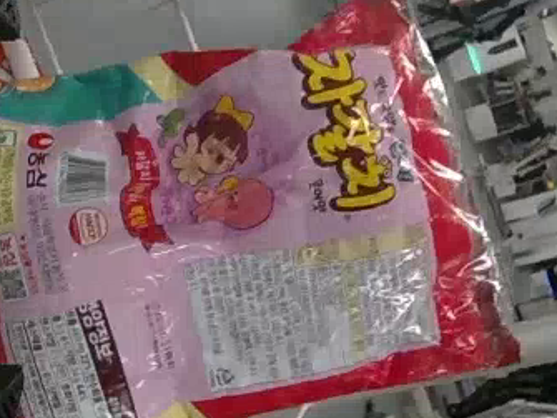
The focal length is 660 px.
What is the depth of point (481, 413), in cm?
363.0
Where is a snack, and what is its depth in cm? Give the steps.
Position in the image: (210, 237)
Edges: (172, 54), (251, 415)
Apparent size = √((251 − 172)² + (415 − 54)²) = 370 px
Real size ≈ 16.0 cm
Distance = focal length × real size / apparent size = 660 × 16.0 / 370 = 28.5 cm
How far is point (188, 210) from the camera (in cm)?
26.2
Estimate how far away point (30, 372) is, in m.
0.25
